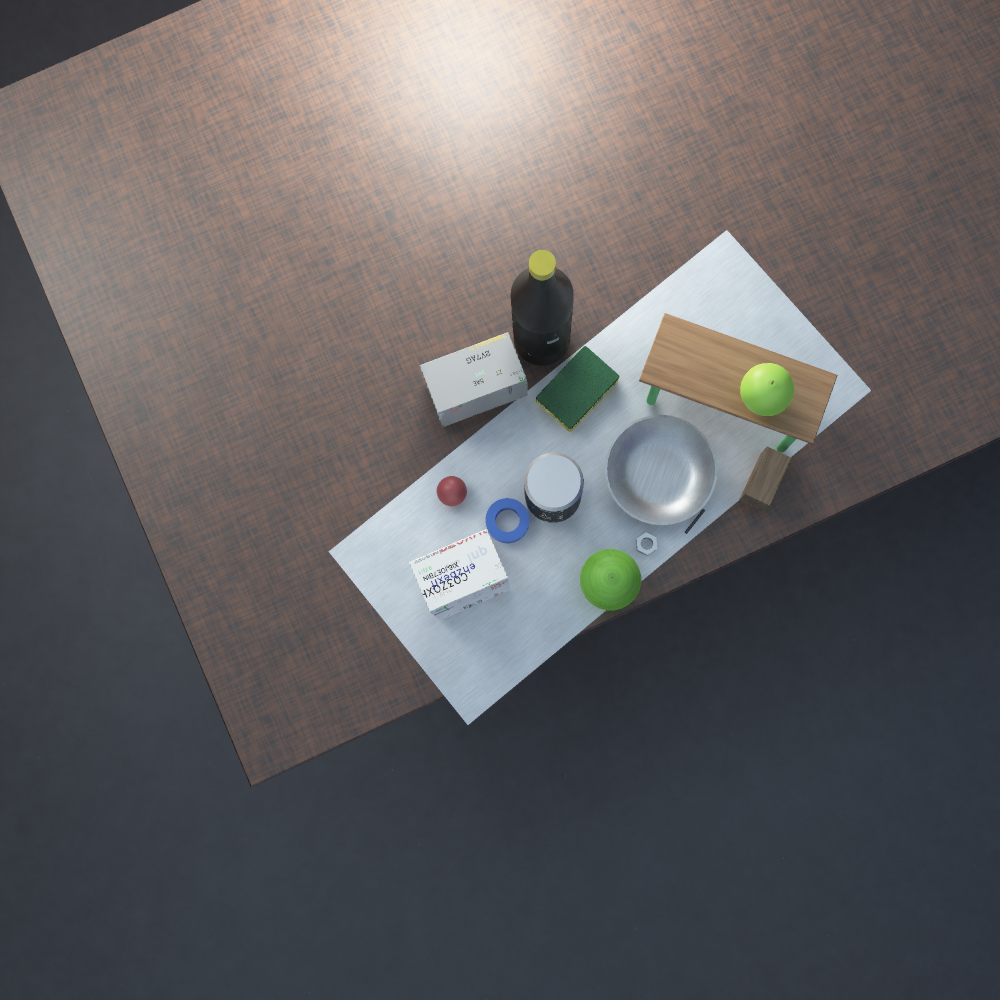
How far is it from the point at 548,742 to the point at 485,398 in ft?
3.655

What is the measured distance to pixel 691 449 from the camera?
5.532 ft

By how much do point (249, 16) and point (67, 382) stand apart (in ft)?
3.760

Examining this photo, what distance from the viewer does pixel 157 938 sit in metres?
2.532

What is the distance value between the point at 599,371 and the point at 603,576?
0.279 meters

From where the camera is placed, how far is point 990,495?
261.7 centimetres

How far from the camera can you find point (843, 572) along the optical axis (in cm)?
260.2

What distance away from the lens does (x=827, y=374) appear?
1.591m

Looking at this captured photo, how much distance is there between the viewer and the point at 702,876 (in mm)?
2518

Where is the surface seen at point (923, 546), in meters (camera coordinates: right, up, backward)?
(0.859, -0.094, -2.605)

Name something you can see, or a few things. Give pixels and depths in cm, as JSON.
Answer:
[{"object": "bottle", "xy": [542, 310], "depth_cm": 151.5}]

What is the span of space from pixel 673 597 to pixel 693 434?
38.39 inches

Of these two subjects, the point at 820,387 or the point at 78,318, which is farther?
the point at 78,318

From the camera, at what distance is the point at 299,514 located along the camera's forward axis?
1.700m

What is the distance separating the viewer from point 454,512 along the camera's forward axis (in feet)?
5.558

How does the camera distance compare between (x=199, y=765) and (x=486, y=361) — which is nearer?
(x=486, y=361)

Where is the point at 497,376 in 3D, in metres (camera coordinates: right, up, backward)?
(-0.003, 0.157, -1.634)

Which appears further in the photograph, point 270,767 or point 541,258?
point 270,767
